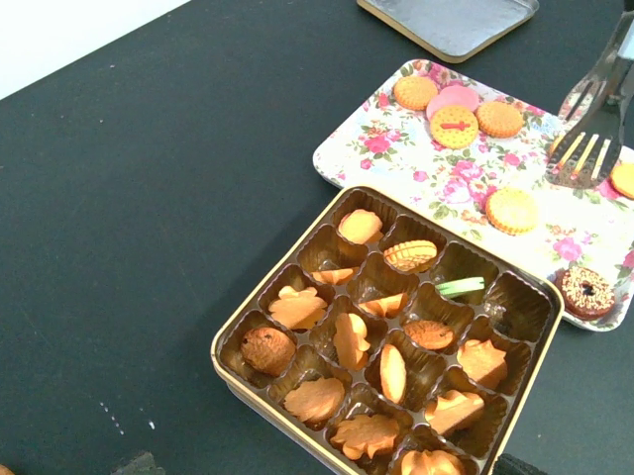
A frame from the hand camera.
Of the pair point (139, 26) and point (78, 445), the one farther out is point (139, 26).
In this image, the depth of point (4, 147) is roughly 44 centimeters.
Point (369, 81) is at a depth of 50 centimeters.
